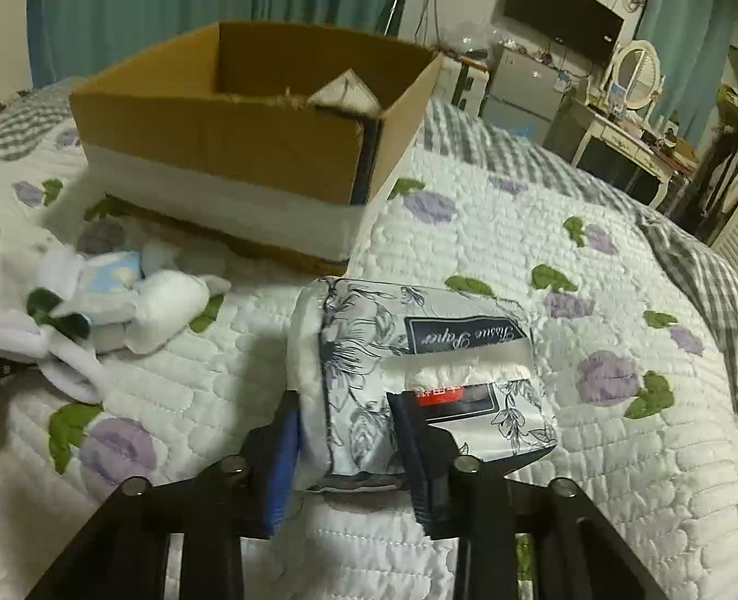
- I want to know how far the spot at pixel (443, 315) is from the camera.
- 12.6 cm
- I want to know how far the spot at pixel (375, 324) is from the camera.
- 11.7 cm
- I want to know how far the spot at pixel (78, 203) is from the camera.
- 21.5 cm
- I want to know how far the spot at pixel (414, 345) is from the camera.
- 11.5 cm
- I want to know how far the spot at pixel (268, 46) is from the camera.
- 24.5 cm
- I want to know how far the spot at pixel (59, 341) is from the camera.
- 9.9 cm
